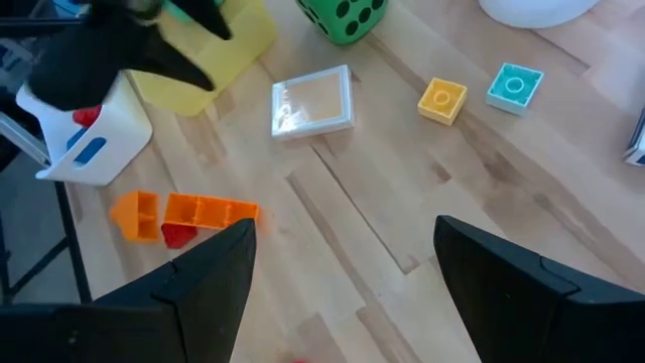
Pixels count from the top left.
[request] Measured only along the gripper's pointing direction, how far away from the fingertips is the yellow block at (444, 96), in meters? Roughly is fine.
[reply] about 0.21 meters
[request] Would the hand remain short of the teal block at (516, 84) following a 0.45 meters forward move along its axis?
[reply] nope
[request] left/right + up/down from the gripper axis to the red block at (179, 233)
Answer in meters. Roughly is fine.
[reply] left: 0.17 meters, down: 0.14 meters
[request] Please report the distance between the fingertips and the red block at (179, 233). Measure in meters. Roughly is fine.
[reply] about 0.33 meters
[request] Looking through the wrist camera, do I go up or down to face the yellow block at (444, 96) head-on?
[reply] up
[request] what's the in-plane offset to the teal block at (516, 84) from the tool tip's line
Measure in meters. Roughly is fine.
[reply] right: 0.15 meters, up: 0.03 meters
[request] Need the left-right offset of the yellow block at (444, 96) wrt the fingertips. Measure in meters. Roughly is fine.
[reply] right: 0.10 meters
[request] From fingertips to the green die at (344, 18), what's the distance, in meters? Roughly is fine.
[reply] about 0.29 meters
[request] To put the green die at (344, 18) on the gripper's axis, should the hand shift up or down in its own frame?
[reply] up
